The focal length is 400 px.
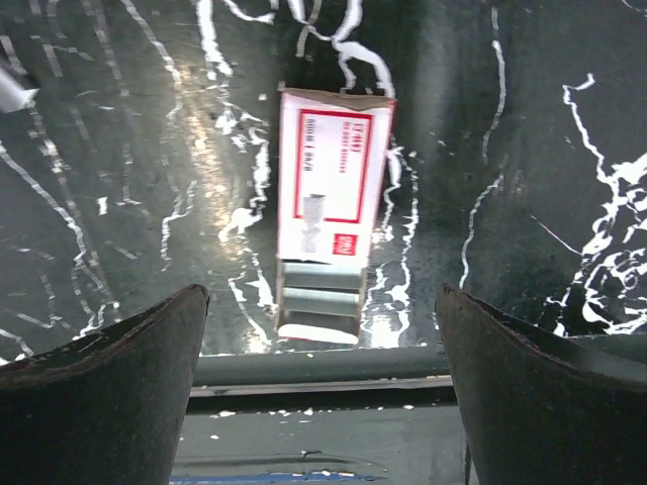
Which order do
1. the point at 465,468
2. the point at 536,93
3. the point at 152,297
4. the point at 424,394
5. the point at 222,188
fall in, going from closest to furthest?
the point at 536,93 → the point at 222,188 → the point at 152,297 → the point at 424,394 → the point at 465,468

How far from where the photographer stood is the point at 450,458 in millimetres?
242

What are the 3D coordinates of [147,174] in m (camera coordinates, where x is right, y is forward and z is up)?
(-0.076, 0.167, 0.031)

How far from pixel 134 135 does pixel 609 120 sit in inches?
7.31

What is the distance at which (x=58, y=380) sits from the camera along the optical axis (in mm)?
67

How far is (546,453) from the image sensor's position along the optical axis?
0.076 meters

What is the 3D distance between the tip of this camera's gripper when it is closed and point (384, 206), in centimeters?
4.9

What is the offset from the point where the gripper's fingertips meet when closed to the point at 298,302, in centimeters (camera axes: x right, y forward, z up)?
(-1.1, 3.4, -0.6)

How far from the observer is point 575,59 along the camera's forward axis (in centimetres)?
14.0

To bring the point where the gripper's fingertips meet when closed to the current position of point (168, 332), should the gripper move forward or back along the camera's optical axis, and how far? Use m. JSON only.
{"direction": "back", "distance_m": 0.037}

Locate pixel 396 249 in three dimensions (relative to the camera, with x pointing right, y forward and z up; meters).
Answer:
(0.031, 0.179, -0.001)

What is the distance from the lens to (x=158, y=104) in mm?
153

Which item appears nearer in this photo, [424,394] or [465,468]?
[424,394]

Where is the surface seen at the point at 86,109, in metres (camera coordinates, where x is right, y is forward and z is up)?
(-0.095, 0.155, 0.054)

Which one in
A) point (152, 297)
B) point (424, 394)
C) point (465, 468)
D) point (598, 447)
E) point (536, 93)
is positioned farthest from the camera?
point (465, 468)

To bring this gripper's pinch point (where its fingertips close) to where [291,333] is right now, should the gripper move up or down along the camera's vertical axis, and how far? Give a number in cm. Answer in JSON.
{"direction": "down", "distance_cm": 2.2}

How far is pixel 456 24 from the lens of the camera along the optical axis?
0.136 m

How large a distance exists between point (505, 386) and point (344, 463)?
0.190 m

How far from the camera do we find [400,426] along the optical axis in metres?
0.231

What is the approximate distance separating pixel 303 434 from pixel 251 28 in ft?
0.709

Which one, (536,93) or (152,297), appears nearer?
(536,93)

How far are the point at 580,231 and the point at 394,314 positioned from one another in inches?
3.57

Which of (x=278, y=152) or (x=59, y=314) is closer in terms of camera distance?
(x=278, y=152)

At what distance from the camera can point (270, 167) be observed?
0.163 metres

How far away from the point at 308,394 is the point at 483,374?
14.3cm

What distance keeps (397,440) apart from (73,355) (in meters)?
0.202

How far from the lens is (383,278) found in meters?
0.186
